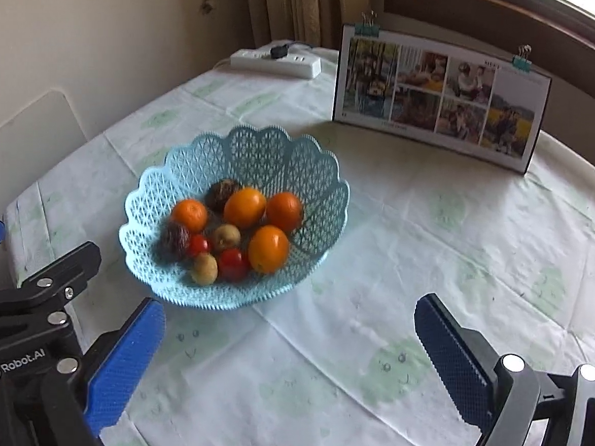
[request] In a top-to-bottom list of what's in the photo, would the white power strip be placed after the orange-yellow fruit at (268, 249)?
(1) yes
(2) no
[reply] (2) no
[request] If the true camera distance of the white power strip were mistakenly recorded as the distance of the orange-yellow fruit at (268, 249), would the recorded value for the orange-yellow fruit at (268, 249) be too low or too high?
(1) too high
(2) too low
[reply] (1) too high
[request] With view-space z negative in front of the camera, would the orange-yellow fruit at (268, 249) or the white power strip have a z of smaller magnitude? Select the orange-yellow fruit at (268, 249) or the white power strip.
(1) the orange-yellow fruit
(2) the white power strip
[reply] (1) the orange-yellow fruit
